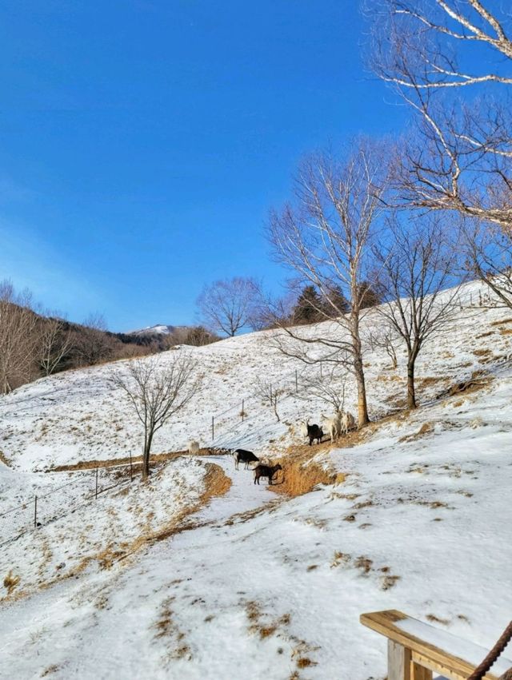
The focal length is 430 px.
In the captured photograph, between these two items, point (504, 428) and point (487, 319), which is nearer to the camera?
point (504, 428)

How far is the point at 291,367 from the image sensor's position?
117 ft

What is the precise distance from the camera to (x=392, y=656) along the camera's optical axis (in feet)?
7.66

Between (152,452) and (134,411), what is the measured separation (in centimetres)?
726

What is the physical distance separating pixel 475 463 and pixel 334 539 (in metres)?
3.40

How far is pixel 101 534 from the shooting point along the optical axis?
13.6 m

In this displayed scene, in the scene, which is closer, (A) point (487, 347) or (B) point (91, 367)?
(A) point (487, 347)

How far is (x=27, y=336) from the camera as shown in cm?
4441

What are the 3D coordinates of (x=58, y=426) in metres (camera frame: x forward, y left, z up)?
(29.56, 13.62, -5.97)

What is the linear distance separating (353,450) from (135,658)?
899 centimetres

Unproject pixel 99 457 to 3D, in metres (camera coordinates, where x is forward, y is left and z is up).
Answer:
(25.09, 9.17, -6.89)

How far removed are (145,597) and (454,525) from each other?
416 cm

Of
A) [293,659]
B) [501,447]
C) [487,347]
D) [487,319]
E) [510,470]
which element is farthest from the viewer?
[487,319]

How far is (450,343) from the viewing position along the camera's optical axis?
2878 centimetres

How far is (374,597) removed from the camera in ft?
14.1

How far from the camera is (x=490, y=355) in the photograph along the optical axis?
23594 mm

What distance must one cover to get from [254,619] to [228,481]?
439 inches

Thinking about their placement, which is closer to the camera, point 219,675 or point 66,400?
point 219,675

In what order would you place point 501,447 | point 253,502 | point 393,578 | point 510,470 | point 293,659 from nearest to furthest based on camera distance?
point 293,659, point 393,578, point 510,470, point 501,447, point 253,502

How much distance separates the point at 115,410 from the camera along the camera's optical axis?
31.4m

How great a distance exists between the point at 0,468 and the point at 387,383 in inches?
904

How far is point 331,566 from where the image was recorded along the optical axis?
5.14 meters

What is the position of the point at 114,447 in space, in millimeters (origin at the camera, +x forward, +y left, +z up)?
(26000, 8623, -6558)
